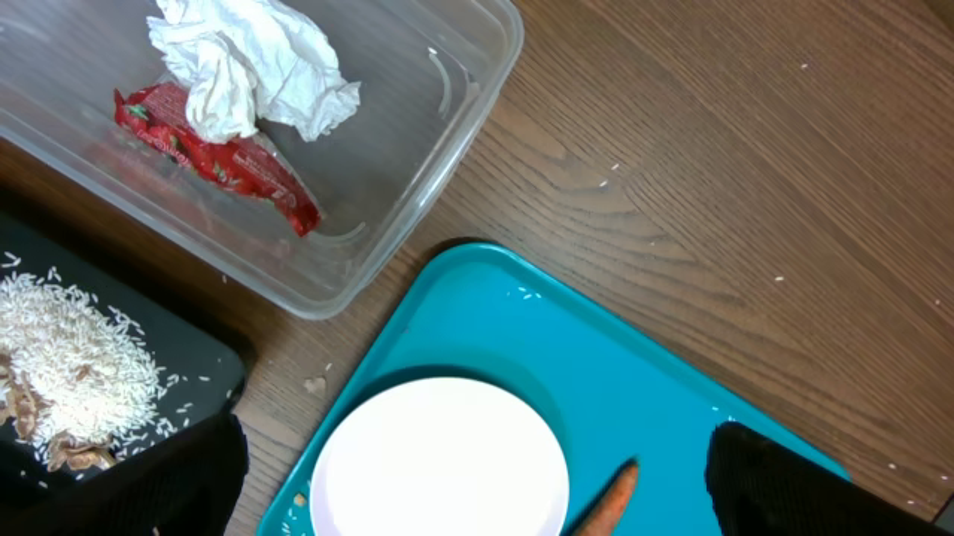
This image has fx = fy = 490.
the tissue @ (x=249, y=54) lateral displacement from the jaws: left by 131 mm
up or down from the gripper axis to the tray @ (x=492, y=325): down
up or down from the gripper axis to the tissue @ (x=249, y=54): up
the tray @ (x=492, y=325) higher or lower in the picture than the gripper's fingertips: higher
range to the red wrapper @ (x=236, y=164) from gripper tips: 263 mm
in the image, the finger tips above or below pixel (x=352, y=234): below
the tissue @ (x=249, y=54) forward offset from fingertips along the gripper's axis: 230 mm
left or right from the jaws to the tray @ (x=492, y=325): right
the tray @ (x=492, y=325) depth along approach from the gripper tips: 232 mm
